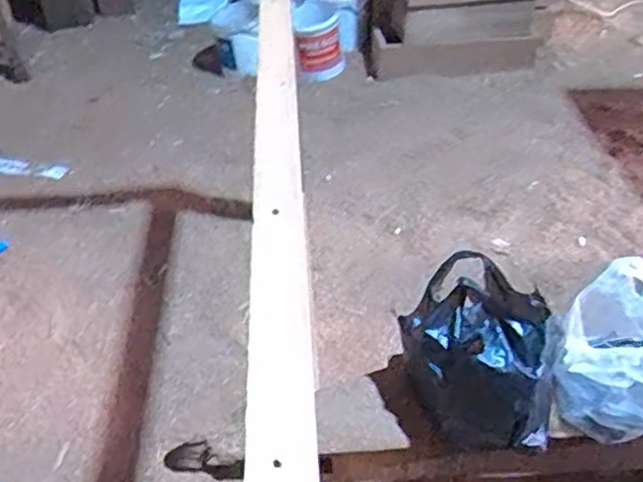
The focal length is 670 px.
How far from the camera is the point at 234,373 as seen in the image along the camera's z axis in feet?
4.209

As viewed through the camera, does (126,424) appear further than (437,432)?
Yes

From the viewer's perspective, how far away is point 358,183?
5.830 feet

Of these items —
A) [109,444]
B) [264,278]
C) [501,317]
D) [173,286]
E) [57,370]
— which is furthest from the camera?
[173,286]

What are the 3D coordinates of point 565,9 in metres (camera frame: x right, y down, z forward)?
(0.796, -0.755, 2.173)

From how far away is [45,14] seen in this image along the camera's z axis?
245.3cm

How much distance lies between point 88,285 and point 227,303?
37.7cm

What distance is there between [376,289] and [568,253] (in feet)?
1.366

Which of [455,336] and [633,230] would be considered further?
[633,230]

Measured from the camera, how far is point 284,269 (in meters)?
0.506

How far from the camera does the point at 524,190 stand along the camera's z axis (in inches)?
62.18

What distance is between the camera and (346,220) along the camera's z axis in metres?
1.634

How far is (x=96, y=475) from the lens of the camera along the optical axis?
1.191 metres

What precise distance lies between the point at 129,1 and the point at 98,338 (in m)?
1.572

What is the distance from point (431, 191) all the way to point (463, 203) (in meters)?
0.097

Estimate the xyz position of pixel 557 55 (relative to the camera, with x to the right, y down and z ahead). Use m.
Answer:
(0.698, -0.548, 1.971)

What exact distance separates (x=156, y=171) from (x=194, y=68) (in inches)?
22.14

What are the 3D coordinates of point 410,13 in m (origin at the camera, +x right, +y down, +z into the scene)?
(0.270, -0.690, 2.025)

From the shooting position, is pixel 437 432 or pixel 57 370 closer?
pixel 437 432

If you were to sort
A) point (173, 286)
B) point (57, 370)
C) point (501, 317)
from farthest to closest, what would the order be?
point (173, 286), point (57, 370), point (501, 317)

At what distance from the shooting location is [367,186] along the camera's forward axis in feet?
5.715

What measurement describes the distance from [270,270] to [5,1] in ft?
6.875

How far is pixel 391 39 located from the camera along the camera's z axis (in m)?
2.102
